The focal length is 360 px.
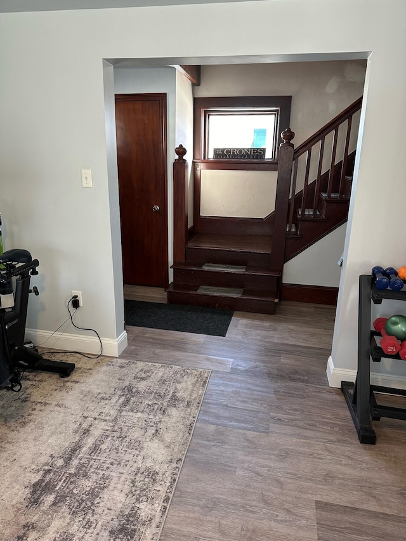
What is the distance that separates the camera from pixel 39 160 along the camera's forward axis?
97.8 inches

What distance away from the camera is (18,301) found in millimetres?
2281

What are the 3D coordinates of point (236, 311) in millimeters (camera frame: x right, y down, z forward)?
(333, 406, 3619)

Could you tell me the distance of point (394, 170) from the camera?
2.04m

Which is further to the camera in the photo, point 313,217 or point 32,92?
point 313,217

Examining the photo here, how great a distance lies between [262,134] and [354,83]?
1098 millimetres

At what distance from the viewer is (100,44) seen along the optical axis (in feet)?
7.23

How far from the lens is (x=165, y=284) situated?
167 inches

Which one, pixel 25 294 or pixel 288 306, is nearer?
pixel 25 294

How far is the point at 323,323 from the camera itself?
11.1ft

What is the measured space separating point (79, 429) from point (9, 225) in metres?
1.57

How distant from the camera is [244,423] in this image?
2059 mm

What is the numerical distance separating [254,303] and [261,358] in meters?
0.88

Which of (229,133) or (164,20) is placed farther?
(229,133)

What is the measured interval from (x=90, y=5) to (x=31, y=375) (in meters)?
2.35

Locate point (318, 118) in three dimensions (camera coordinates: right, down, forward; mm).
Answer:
(1306, -1720, 4109)

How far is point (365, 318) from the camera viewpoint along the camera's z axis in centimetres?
203

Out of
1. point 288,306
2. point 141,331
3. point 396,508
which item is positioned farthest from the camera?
point 288,306

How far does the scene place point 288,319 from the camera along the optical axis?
345 centimetres

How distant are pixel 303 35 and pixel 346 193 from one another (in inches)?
92.7

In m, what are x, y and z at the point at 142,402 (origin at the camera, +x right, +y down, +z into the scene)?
(-0.37, 0.81, 2.22)

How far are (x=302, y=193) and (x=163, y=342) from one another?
2.60 metres

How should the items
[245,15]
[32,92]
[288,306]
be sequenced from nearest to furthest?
[245,15], [32,92], [288,306]
